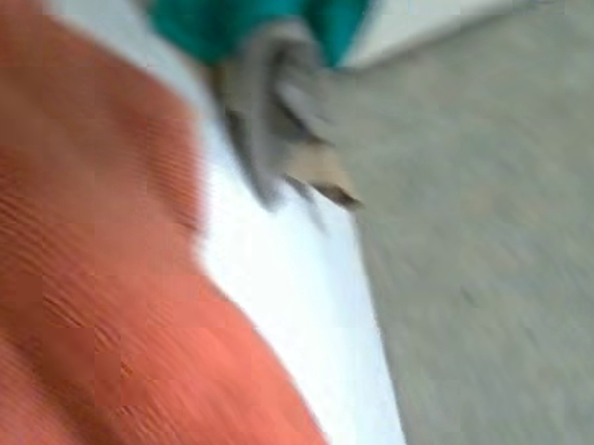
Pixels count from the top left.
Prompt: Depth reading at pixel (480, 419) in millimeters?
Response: Depth: 631 mm.

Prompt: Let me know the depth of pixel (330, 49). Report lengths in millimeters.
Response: Somewhere near 599 mm.

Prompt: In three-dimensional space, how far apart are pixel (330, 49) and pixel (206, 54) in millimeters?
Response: Approximately 193 mm.

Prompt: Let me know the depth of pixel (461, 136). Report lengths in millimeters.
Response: The camera is 776 mm from pixel (461, 136).

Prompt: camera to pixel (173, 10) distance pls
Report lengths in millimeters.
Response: It's about 398 mm away.

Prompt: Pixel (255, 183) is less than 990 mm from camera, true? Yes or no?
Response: yes

